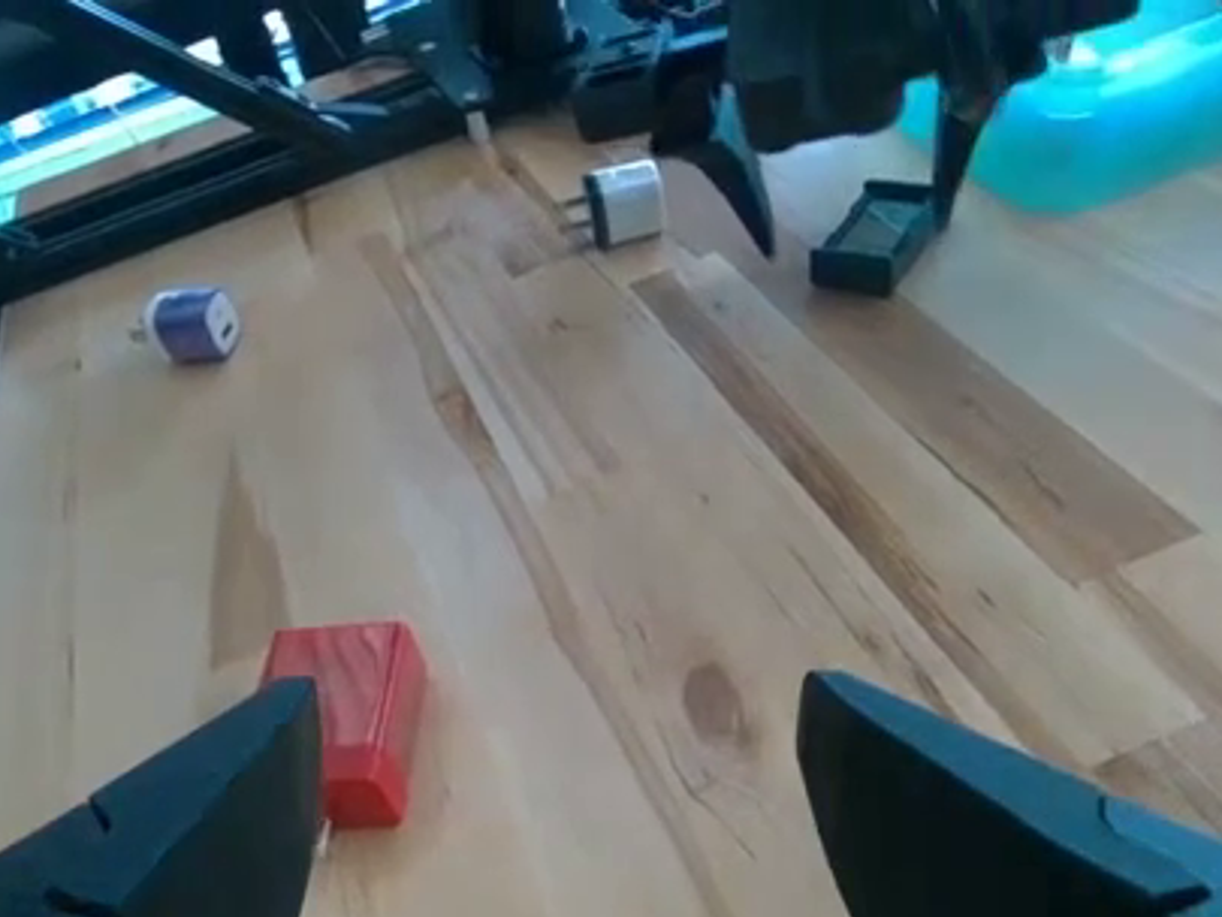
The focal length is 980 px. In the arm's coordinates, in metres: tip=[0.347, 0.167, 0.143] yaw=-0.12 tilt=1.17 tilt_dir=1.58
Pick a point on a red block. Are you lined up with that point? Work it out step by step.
Red block: pixel (363, 665)
Where the gripper would land if lowered straight down: below the image
Offset right in the image ≈ -0.088 m
Offset up in the image ≈ 0.119 m
Image right, in the arm's axes = (cos(yaw), sin(yaw)) = (cos(-0.12), sin(-0.12)) = (0.993, -0.120)
Image up, in the arm's axes = (-sin(yaw), cos(yaw)) = (0.120, 0.993)
Move = offset right × image right + offset up × image up = -0.088 × (0.993, -0.120) + 0.119 × (0.120, 0.993) = (-0.073, 0.129) m
New position = tip + move = (0.347, 0.167) + (-0.073, 0.129) = (0.274, 0.296) m
Distance to move = √((-0.073)² + 0.129²) = 0.148 m
Lined up (within 0.02 m)? 0.148 ≥ 0.02, so no
